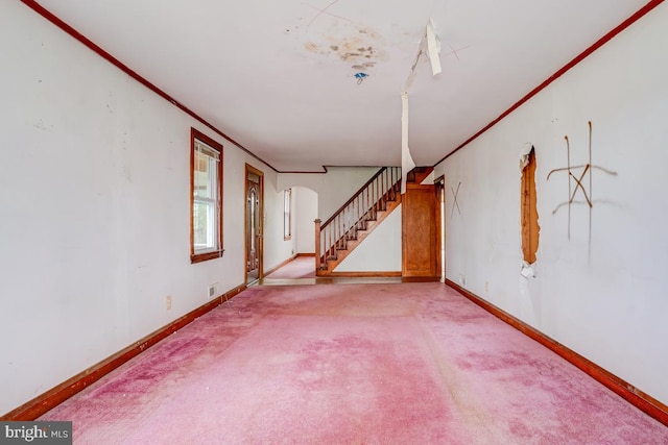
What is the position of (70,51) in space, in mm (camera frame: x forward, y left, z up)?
(2143, 1756, 1141)

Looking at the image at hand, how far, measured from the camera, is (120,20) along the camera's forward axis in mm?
2020

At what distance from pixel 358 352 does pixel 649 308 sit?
2.02m

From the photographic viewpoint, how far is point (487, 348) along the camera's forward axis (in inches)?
116

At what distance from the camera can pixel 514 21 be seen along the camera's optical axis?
2016mm

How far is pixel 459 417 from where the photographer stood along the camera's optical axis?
190 centimetres

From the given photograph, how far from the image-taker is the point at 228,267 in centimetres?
487

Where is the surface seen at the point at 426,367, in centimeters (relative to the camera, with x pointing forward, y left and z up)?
(256, -74, -116)

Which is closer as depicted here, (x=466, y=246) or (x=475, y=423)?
(x=475, y=423)

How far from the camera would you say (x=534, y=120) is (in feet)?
10.4

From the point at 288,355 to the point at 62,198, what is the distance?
2021mm

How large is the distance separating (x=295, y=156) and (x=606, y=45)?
473 centimetres

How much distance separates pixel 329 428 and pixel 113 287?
196 cm

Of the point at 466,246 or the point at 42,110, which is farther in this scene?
the point at 466,246

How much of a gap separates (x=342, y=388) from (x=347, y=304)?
2341 mm

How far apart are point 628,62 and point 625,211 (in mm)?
960

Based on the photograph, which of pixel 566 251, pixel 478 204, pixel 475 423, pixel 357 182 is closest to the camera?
pixel 475 423

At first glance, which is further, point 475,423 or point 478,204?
point 478,204

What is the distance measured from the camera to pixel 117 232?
2.57 m

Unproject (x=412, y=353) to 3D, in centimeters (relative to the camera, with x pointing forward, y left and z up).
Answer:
(283, -69, -116)

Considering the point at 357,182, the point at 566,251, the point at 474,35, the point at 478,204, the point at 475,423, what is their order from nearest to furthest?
the point at 475,423 < the point at 474,35 < the point at 566,251 < the point at 478,204 < the point at 357,182

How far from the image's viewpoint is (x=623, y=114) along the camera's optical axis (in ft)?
6.96

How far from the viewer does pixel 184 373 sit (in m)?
2.46
